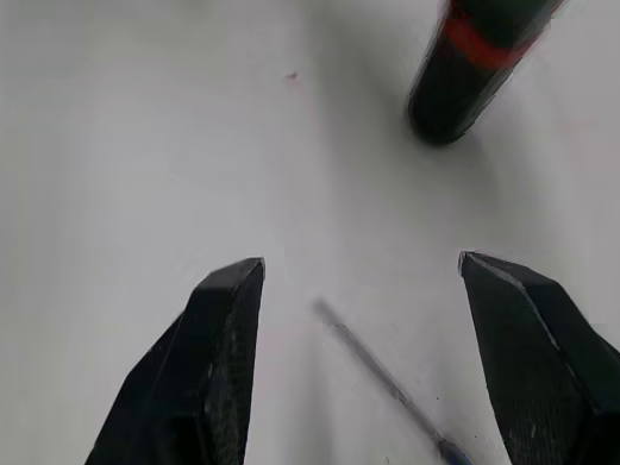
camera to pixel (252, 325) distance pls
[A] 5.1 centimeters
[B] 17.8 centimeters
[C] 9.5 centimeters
[C] 9.5 centimeters
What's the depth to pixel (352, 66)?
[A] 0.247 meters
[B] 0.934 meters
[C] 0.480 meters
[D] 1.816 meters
[A] 0.247 meters
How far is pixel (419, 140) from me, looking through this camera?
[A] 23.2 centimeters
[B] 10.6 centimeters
[A] 23.2 centimeters
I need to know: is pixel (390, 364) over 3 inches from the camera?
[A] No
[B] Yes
[B] Yes
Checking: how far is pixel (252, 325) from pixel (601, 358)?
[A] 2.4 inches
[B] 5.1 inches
[A] 2.4 inches
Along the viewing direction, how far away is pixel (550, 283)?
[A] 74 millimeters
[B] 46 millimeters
[A] 74 millimeters
